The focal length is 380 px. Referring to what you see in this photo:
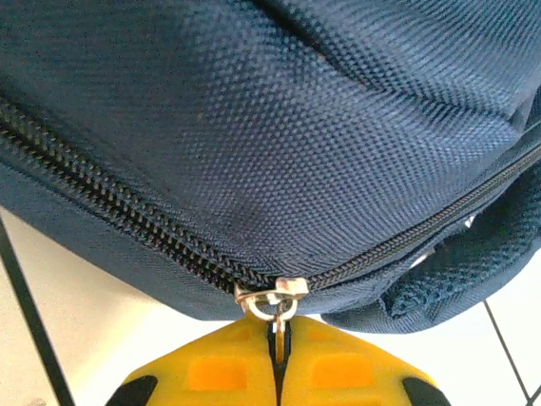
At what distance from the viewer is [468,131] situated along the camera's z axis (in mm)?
73

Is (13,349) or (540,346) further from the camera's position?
(540,346)

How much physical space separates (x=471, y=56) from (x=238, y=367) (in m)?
0.07

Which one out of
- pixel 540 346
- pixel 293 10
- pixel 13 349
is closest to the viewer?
pixel 293 10

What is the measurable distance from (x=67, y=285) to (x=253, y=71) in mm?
99

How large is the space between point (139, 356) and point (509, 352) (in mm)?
204

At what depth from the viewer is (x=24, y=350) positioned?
0.11 metres

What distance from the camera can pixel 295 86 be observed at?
63 millimetres

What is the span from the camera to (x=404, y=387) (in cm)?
6.1

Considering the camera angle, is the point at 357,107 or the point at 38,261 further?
the point at 38,261

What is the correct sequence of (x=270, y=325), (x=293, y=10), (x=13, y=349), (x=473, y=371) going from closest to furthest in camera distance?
(x=293, y=10) < (x=270, y=325) < (x=13, y=349) < (x=473, y=371)

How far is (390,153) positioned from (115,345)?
10.7 centimetres

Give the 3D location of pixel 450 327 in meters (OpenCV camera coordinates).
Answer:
(0.095, 0.066, 0.198)

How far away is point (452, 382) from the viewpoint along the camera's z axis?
18.9 cm

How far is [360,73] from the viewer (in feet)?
0.21

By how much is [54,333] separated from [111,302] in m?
0.02

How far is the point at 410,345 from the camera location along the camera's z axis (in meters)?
0.18

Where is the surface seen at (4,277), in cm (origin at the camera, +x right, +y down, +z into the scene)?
(-8.2, 2.3, 11.4)

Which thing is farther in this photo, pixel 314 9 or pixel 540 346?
pixel 540 346

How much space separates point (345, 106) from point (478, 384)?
7.80 inches

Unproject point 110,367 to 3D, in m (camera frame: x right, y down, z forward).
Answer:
(-0.052, 0.054, 0.122)

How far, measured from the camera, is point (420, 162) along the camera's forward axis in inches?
2.88

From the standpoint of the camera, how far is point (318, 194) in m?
0.07
